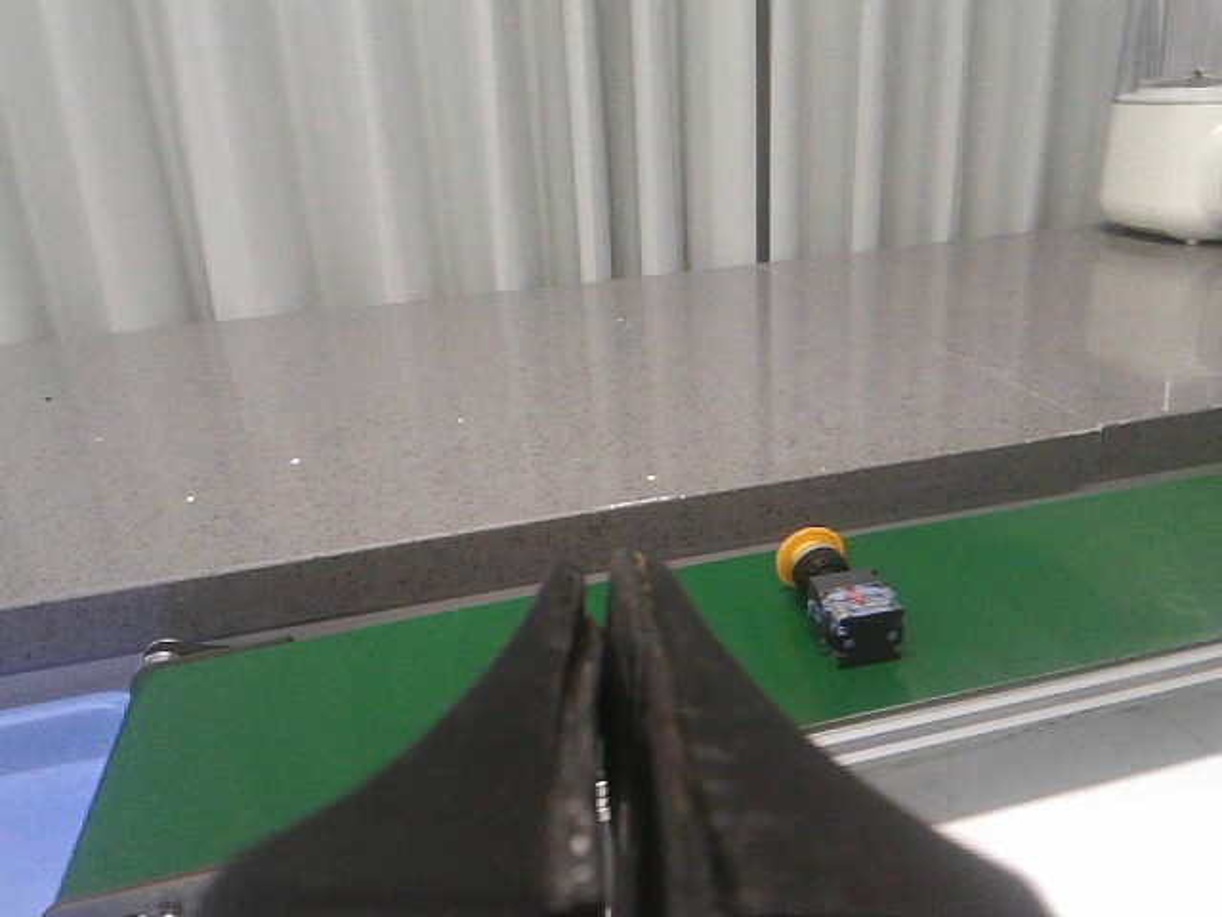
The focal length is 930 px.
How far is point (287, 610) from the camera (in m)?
0.542
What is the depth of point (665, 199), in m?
1.189
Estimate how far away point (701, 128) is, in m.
1.178
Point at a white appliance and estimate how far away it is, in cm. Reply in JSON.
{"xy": [1159, 186], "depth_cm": 116.5}
